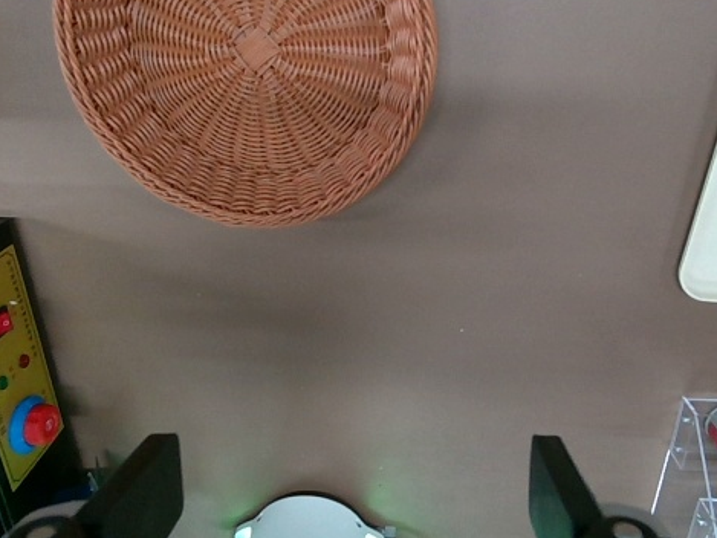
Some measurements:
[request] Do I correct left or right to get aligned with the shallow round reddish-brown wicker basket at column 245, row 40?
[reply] Left
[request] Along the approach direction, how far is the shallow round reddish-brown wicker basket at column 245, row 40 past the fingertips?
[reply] 36 centimetres
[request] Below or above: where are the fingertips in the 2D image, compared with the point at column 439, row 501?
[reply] Above
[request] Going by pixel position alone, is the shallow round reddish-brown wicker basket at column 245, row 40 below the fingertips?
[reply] No
